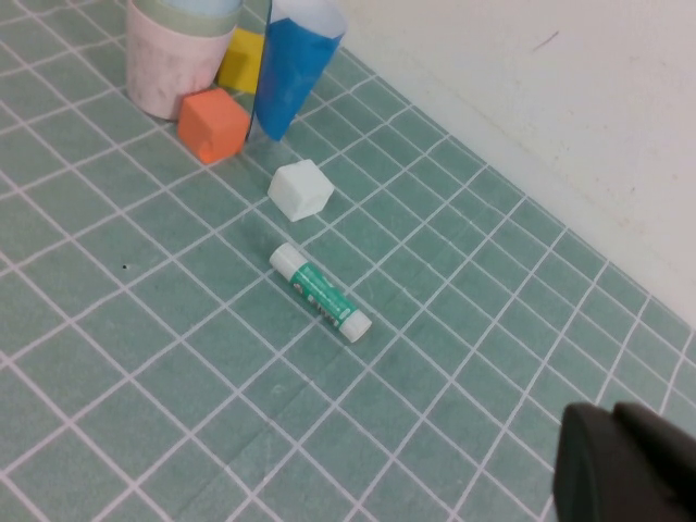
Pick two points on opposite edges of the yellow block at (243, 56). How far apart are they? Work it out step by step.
True span ≈ 4.7 cm
Endpoints: (235, 88), (250, 32)
Apparent span = sqrt((250 - 235)^2 + (88 - 32)^2) = 58 px
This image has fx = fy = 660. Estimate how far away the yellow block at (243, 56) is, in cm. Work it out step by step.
Distance = focal length * true span / apparent span = 660 * 4.7 / 58 = 53.5 cm
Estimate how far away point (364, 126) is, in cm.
62.2
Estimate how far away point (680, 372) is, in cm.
58.3
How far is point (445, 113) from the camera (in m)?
0.669
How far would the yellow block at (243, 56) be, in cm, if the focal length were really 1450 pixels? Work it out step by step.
Distance = focal length * true span / apparent span = 1450 * 4.7 / 58 = 117.5 cm
